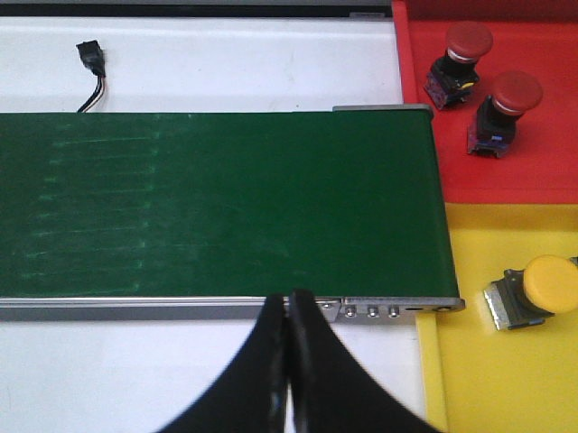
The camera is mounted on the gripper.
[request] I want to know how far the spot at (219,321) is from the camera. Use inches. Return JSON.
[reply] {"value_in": 14}
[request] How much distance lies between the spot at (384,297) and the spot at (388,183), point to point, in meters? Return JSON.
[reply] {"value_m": 0.08}
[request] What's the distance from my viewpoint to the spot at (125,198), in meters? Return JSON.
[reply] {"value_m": 0.33}
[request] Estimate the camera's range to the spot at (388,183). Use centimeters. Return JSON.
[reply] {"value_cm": 33}
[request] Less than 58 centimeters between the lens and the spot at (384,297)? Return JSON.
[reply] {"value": true}
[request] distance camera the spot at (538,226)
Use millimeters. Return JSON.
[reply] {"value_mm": 375}
